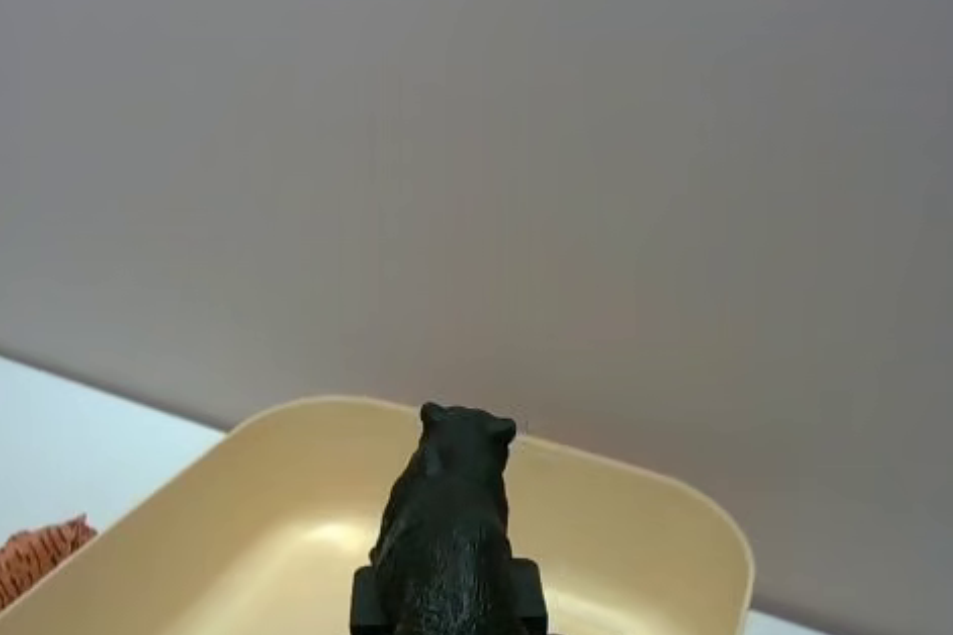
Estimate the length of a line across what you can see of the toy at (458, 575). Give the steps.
Real size ≈ 2.6 cm
Edges: (378, 582), (511, 572)
Apparent size = √((511 - 378)² + (582 - 572)²) = 133 px
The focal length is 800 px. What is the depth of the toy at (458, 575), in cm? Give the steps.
Depth = focal length · real size / apparent size = 800 · 2.6 / 133 = 15.6 cm
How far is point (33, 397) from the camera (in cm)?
56.0
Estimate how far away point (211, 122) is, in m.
0.384
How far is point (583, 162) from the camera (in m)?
0.306
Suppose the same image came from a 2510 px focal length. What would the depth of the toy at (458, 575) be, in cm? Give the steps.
Depth = focal length · real size / apparent size = 2510 · 2.6 / 133 = 49.1 cm
